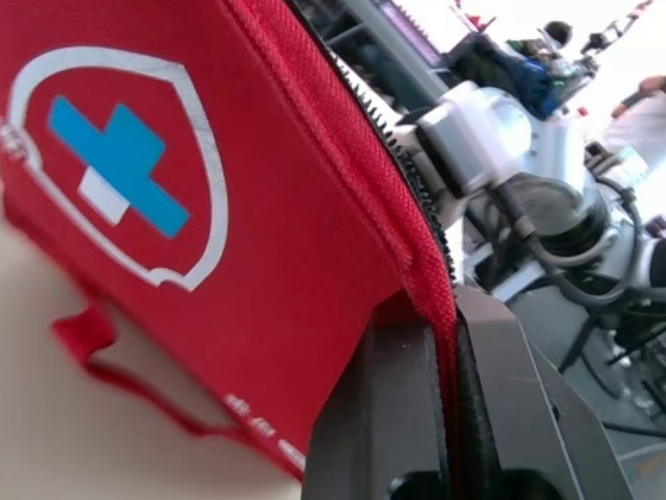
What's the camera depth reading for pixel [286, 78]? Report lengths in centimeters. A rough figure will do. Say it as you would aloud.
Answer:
eight centimetres
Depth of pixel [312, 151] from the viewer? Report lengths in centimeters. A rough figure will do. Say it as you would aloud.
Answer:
nine centimetres
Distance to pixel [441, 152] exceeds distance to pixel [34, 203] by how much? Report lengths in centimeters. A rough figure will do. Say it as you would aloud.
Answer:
nine centimetres
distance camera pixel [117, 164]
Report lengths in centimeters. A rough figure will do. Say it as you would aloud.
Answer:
fifteen centimetres
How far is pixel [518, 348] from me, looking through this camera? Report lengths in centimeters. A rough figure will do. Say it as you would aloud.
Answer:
seven centimetres
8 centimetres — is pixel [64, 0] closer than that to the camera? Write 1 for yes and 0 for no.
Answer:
0
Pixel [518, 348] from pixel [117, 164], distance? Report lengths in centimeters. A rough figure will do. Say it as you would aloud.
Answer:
twelve centimetres
